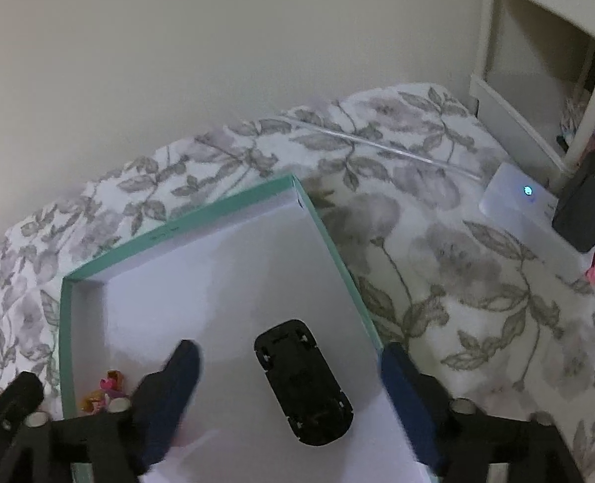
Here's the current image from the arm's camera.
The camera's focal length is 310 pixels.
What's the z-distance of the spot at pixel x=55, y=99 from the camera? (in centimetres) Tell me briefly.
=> That's 25.7 cm.
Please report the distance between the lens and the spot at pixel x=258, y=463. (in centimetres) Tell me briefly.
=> Estimated at 15.1 cm.
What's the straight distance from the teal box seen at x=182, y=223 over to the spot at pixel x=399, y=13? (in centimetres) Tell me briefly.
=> Estimated: 34.8 cm.
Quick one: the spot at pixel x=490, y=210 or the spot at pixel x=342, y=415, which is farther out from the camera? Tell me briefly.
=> The spot at pixel x=490, y=210 is the more distant one.
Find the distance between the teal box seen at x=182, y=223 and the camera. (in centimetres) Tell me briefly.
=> The camera is 23.5 cm from the teal box seen at x=182, y=223.
